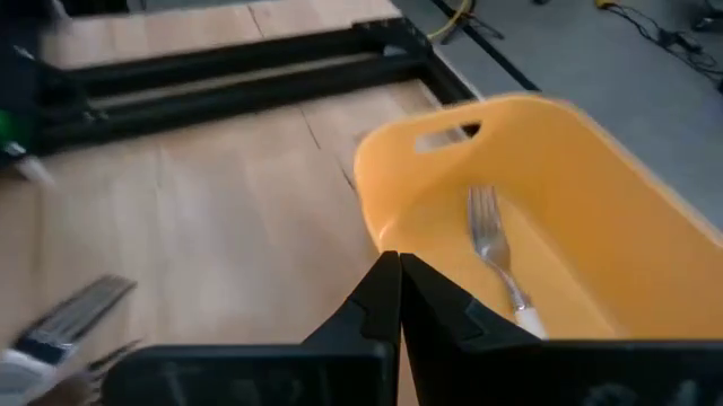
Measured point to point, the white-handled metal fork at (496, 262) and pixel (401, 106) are one hundred fifty-seven millimetres apart.
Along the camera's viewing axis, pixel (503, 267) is two hundred thirty millimetres out.
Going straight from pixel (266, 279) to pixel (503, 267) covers one hundred forty-six millimetres.
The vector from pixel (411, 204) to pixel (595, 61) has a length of two thousand four hundred forty-four millimetres.
